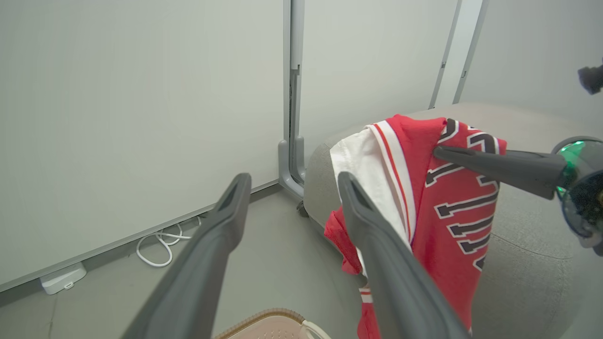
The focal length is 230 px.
In this photo, of point [179, 149] and point [435, 169], the one closer to the camera is point [435, 169].
Comparing point [135, 241] and point [508, 98], the smaller distance from the camera belongs to point [135, 241].
Point [179, 149] lies at a distance from point [135, 241] of about 36.8cm.
